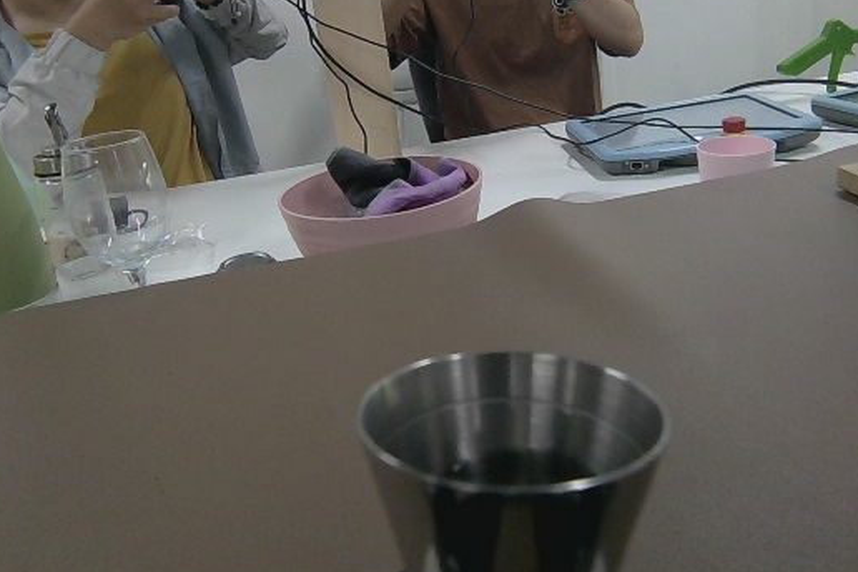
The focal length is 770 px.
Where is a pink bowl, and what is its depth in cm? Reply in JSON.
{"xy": [331, 233], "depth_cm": 65.5}
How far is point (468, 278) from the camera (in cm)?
49.4
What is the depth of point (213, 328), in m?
0.469
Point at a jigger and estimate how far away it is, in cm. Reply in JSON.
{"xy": [516, 458], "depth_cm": 24.4}
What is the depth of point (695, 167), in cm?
98.8
